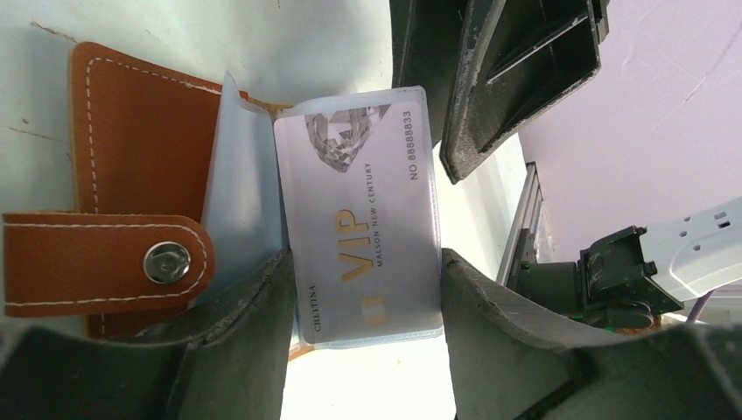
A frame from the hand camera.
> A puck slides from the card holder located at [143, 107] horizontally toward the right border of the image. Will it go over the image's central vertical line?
Yes
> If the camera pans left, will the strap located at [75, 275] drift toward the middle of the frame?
Yes
